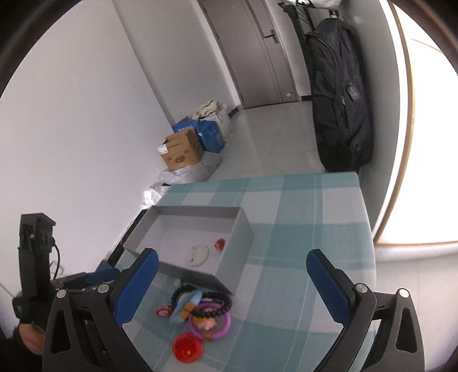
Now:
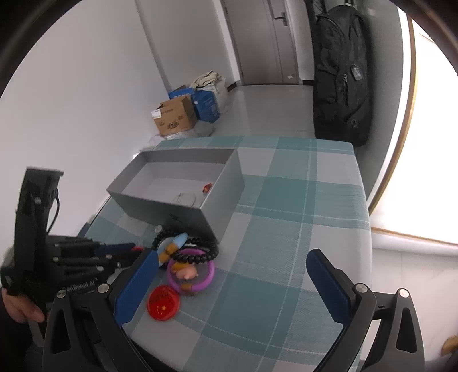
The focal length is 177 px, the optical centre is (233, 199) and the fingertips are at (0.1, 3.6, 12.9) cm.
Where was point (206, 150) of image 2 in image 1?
[214, 209]
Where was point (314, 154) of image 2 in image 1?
[319, 192]
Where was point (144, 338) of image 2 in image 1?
out of view
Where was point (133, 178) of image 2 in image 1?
[147, 233]
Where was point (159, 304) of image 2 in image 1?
[184, 349]
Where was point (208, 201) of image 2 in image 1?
[221, 265]
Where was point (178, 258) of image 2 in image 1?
[196, 314]
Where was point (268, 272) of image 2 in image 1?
[279, 319]
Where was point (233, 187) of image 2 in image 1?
[243, 243]
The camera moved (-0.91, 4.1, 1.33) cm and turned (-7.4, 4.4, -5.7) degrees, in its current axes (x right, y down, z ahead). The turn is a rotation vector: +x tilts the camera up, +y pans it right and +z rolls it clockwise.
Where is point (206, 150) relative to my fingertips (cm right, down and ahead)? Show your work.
Same point in image 1: (214, 209)
Lens distortion: small
Without the rotation = (214, 209) rotated by (7.4, -4.4, 5.7) degrees = (200, 183)
Shift in y = 183 − 150 = 33 px
Pixels from centre = 183 − 199 = -16 px
Depth = (focal length × move down − pixels from centre × move ahead) ÷ shift = (177 × 4.1 − (-16) × 1.33) ÷ 33 = (725.7 − (-21.28)) ÷ 33 = 746.98 ÷ 33 = 22.6 cm
Right of the camera ≈ -3.6 cm
Down from the camera ≈ -6.4 cm
From the fingertips = (right, down, depth) − fingertips = (-3.6, -6.4, 22.6) − (0.1, 3.6, 12.9) = (-3.7, -10.0, 9.7) cm
Would the fingertips close on that exact spot? no
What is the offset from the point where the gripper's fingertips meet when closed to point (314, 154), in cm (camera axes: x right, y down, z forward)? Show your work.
Same point in image 1: (319, 192)
Lens distortion: too large to triangulate
Depth ≈ 26.4 cm
Right of the camera ≈ 13.3 cm
Down from the camera ≈ -7.4 cm
From the fingertips = (right, down, depth) − fingertips = (13.3, -7.4, 26.4) − (0.1, 3.6, 12.9) = (13.2, -11.0, 13.5) cm
Would the fingertips close on that exact spot? no
